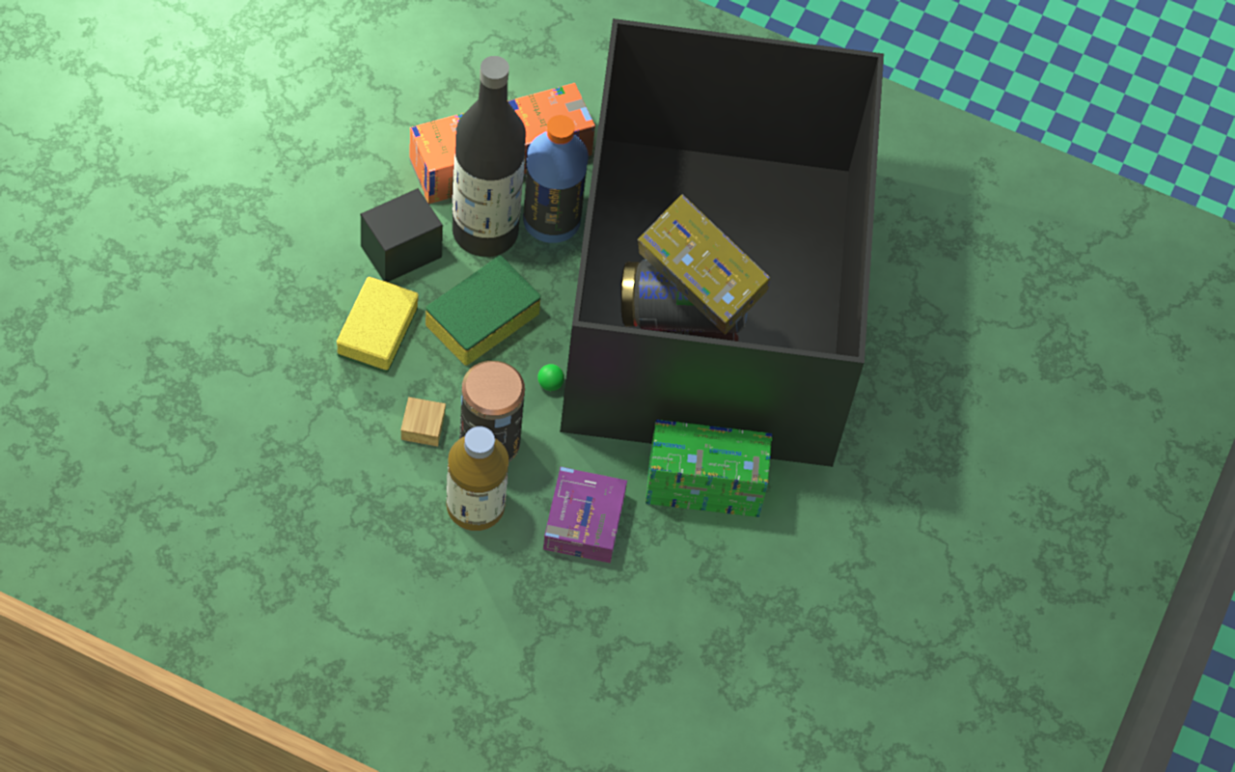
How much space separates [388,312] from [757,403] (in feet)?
1.405

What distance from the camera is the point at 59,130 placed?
3021 mm

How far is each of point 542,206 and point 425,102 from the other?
240 millimetres

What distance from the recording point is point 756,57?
2908 mm

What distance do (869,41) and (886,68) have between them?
0.052 meters

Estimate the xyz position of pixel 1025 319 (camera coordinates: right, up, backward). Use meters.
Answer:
(0.462, 0.075, -2.989)

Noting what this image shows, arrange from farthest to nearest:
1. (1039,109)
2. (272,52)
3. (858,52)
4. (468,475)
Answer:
(1039,109) > (272,52) > (858,52) > (468,475)

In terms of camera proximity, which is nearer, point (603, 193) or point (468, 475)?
point (468, 475)

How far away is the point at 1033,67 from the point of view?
3.940m

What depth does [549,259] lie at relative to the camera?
2.982 m

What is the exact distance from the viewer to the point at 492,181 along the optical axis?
9.350 feet

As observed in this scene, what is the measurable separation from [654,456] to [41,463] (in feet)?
2.140

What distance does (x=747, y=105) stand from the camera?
2984 mm

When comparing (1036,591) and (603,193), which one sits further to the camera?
(603,193)

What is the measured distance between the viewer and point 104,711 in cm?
253.5

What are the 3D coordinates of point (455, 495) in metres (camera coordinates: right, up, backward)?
(-0.169, -0.114, -2.750)

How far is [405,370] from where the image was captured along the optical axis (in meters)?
2.894

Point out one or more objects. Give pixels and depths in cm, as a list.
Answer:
- sponge (482, 310): 289.6 cm
- can (494, 402): 274.0 cm
